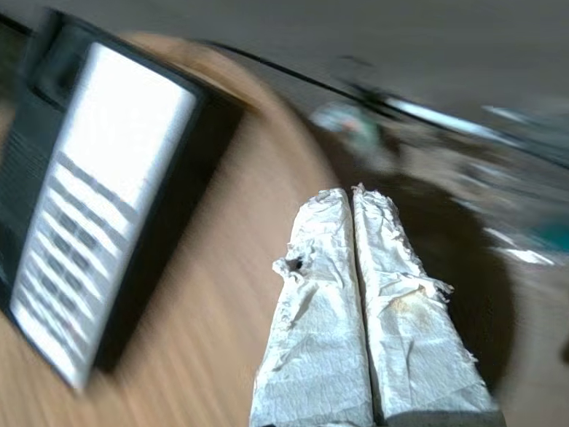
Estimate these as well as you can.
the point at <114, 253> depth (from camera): 11.4 in
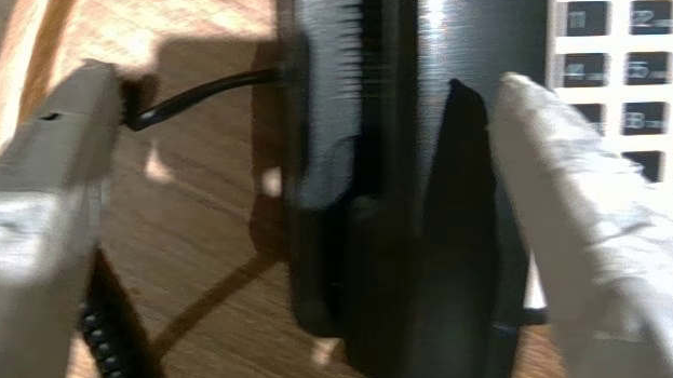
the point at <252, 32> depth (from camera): 8.9 in
